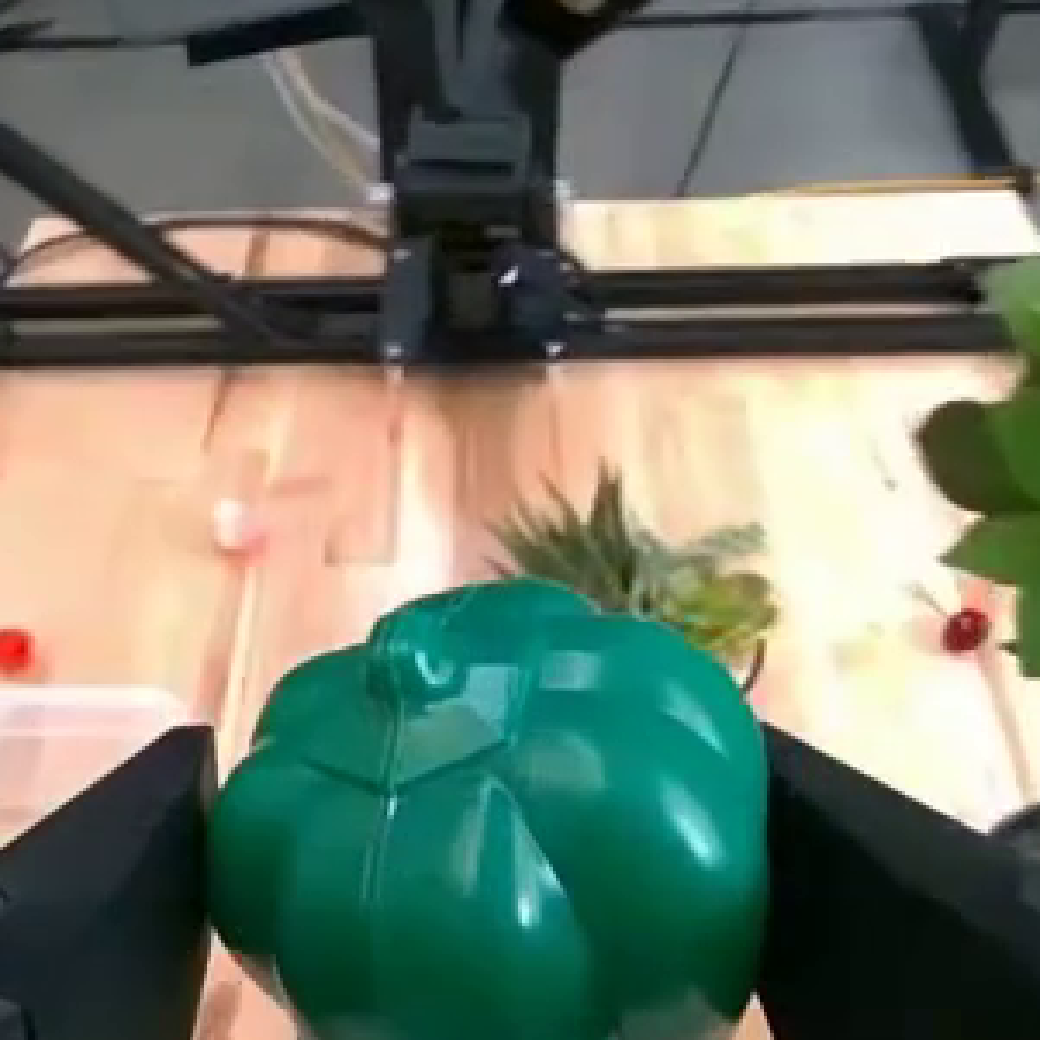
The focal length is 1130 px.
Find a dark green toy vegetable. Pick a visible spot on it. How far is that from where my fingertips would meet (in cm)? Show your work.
Where the fingertips would meet: pixel (483, 773), depth ~ 10.9 cm
Dark green toy vegetable: pixel (485, 827), depth ~ 8.1 cm
Ahead = object depth - fingertip depth = 8.1 - 10.9 = -2.8 cm
Right of the fingertips ~ -0.3 cm
Down from the fingertips ~ -0.1 cm
Total distance = sqrt(ahead**2 + right**2 + down**2) = sqrt((-2.8)**2 + (-0.3)**2 + (-0.1)**2) = 2.8 cm
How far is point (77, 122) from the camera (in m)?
2.67
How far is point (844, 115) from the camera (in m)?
2.46
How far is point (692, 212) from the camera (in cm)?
83.8
